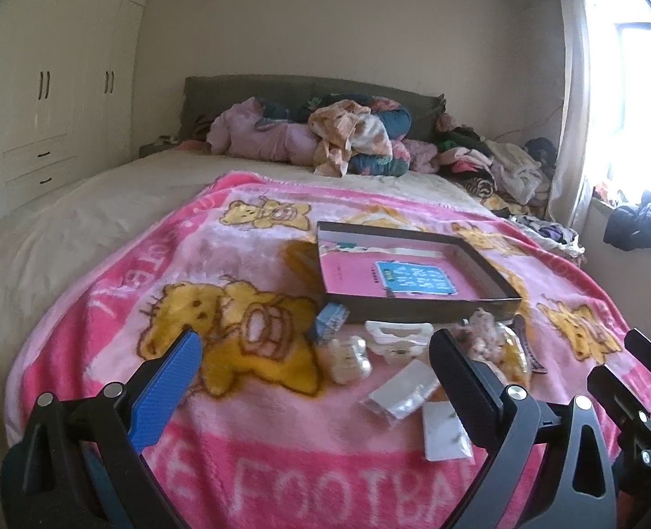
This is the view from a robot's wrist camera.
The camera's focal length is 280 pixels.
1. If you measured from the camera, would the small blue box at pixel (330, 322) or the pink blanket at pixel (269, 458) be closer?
The pink blanket
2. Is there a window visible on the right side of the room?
Yes, a bright window is visible on the right side of the room.
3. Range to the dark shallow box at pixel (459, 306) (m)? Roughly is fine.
0.3 m
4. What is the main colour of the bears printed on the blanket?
Yellow.
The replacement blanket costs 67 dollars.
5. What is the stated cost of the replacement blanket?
67 dollars.
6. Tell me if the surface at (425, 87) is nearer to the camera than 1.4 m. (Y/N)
N
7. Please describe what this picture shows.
The picture shows a bedroom in which a patterned blanket covers part of a bed, with a shallow box and several small items resting on it, a pile of clothes and fabric near the headboard, and dark gripper parts in the foreground.
